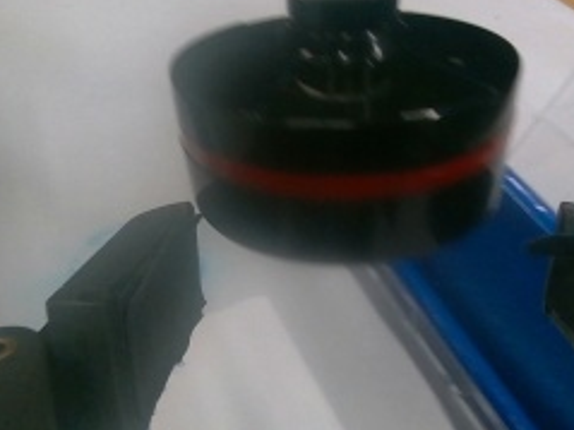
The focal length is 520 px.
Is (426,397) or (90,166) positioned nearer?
(426,397)

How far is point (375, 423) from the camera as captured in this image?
6.60 inches

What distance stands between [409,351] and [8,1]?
32.3 centimetres

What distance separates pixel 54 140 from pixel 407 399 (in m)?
0.195

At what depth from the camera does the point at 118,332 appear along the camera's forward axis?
69mm

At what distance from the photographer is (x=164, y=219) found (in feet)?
0.301

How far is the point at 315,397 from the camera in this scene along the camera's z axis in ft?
0.568

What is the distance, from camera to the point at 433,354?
18.3cm

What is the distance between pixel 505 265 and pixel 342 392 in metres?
0.082

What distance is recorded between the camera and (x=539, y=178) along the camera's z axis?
0.855 feet

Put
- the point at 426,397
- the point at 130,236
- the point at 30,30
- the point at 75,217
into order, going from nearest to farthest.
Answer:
1. the point at 130,236
2. the point at 426,397
3. the point at 75,217
4. the point at 30,30

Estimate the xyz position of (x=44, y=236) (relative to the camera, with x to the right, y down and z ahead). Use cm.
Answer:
(-9.5, 0.9, 21.4)

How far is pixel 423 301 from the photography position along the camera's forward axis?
0.184 metres

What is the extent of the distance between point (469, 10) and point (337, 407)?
0.340 metres

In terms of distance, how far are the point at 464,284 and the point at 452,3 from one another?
0.960ft

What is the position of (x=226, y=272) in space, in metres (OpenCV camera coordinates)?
(-0.023, 0.023, 0.207)

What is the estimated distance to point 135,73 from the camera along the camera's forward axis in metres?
0.297

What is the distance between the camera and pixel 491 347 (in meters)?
0.173

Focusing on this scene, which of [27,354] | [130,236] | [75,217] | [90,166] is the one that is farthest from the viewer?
[90,166]

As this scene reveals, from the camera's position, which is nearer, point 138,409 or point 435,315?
point 138,409

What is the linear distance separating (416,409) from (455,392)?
15mm

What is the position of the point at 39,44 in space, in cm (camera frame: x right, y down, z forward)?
(-13.9, -9.7, 31.0)

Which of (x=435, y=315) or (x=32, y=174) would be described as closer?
(x=435, y=315)
